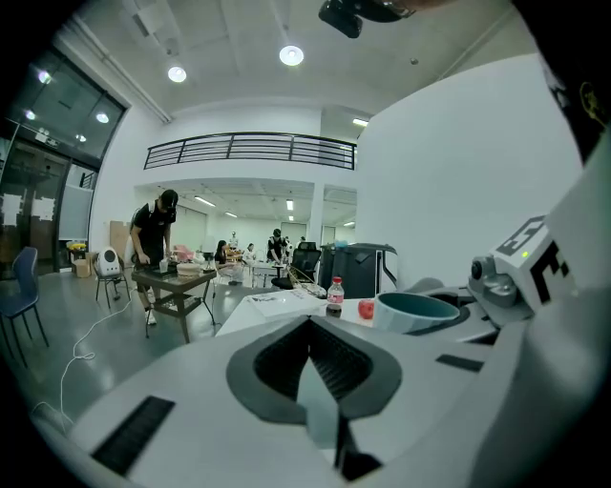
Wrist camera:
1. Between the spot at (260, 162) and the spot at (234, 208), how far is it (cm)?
~320 cm
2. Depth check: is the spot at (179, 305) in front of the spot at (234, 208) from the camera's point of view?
Yes
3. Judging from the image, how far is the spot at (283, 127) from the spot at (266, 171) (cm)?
My estimate is 148 cm.
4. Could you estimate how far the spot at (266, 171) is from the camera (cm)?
285 cm, roughly.
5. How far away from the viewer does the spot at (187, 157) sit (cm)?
284 cm from the camera.
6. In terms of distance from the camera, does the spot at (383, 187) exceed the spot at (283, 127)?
No
